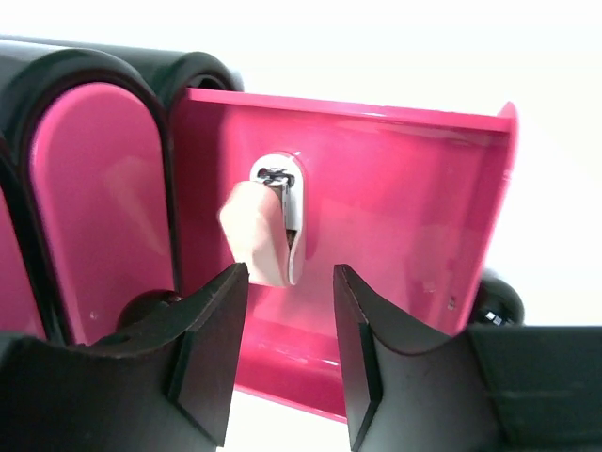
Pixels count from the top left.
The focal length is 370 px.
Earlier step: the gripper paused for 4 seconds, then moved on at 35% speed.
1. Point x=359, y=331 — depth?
0.078 meters
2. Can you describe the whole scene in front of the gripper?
Two dark gripper fingers reach in from the bottom of the view towards an open, bright pink compartment that holds a pale object and a silver metal piece. To the left are rounded pink panels with dark green or black rims, and the background is plain white.
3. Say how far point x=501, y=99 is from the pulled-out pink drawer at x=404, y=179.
0.051 meters
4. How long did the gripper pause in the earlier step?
4 seconds
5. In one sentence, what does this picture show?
It shows a dark two-fingered gripper over an open pink drawer-like compartment with a small pale object and a metal piece in it, next to a dark-rimmed pink unit on a white surface.
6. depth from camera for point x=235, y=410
0.304 meters
